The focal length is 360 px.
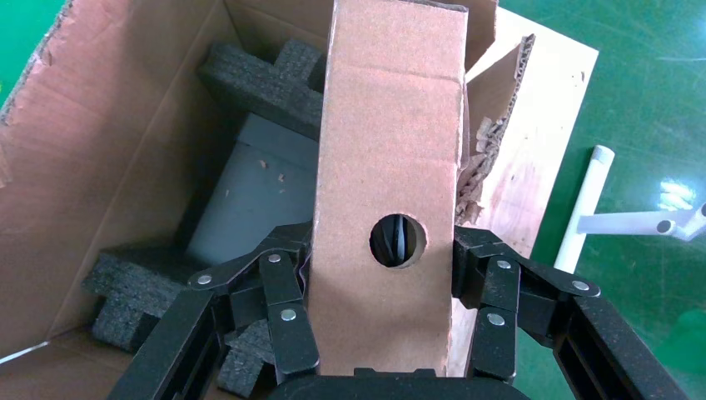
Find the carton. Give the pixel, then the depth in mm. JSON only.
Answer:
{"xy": [100, 150], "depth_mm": 317}

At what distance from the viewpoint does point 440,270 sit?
0.132 m

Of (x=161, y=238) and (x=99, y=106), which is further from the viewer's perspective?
(x=161, y=238)

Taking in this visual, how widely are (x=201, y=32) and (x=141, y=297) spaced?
28.5 centimetres

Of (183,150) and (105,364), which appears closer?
(105,364)

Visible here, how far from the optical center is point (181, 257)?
1.517ft

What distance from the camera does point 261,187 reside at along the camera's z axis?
491 mm

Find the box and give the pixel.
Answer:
(391, 125)

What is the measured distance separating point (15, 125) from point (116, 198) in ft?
0.441

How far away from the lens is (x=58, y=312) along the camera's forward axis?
1.125 ft

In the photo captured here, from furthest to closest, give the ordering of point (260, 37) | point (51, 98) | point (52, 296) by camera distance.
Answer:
1. point (260, 37)
2. point (52, 296)
3. point (51, 98)

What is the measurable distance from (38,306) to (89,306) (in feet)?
0.223

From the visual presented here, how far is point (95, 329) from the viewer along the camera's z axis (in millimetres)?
365

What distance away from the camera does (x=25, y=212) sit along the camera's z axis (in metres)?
0.268

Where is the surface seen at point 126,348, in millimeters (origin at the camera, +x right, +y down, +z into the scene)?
(-234, 148, 368)

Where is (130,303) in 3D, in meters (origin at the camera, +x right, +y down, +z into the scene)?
(-0.227, 0.100, 0.363)

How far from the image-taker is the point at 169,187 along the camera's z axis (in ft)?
1.472

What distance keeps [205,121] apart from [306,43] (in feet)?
0.551

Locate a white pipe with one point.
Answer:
(583, 200)

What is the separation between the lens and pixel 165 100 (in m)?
0.378
